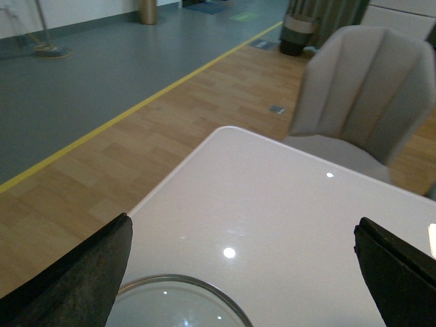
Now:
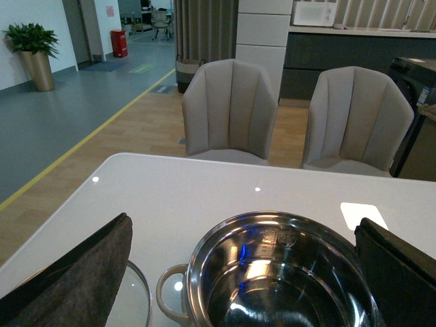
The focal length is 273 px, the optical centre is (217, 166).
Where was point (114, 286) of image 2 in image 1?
on the gripper
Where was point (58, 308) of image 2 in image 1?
on the gripper
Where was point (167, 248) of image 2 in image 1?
[291, 300]
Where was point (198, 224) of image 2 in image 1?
[334, 270]
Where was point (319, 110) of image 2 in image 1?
out of view
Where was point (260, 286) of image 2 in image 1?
out of view
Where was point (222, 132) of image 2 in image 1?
[338, 117]
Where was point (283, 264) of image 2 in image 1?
out of view
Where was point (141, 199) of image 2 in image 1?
[256, 202]
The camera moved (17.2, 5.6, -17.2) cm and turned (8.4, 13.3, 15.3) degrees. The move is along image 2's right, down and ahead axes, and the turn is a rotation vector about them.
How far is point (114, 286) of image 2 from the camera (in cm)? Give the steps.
In image 1: it moves with the camera, so can't triangulate
Depth by eye ≈ 8.7 cm
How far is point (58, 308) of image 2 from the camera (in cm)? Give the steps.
In image 1: it moves with the camera, so can't triangulate
Depth by eye ≈ 6.2 cm
